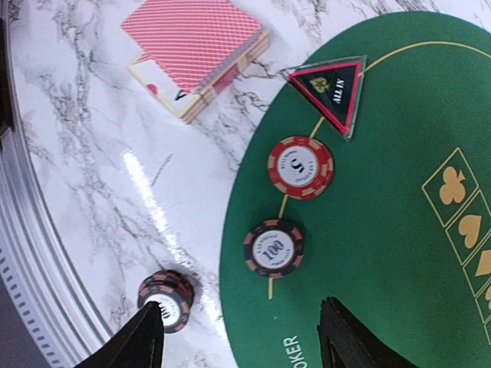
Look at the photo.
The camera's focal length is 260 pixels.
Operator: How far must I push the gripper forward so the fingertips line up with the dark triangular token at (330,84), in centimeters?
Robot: Roughly 12.7 cm ahead of the tips.
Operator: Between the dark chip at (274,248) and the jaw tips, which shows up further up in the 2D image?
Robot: The dark chip at (274,248) is further up in the 2D image.
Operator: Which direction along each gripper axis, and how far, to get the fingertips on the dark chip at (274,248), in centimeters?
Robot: The hand-frame displacement from the fingertips to the dark chip at (274,248) is 2.2 cm to the right, 2.5 cm down and 7.1 cm forward.
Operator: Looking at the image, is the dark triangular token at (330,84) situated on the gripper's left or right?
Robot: My answer: right.
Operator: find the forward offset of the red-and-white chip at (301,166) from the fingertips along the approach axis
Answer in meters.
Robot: The red-and-white chip at (301,166): 0.097 m.
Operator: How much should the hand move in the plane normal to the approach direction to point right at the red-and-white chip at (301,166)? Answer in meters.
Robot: To line the gripper up with the red-and-white chip at (301,166) in its own frame, it should move 0.040 m to the right and 0.021 m up.
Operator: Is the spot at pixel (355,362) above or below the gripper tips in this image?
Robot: In the image, the spot at pixel (355,362) is below the gripper tips.
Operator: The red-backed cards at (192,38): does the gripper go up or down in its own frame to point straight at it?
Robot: To aim directly at the red-backed cards at (192,38), the end effector must shift, in its own frame, up.
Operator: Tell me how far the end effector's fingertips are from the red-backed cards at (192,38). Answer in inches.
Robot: I estimate 6.4 in.
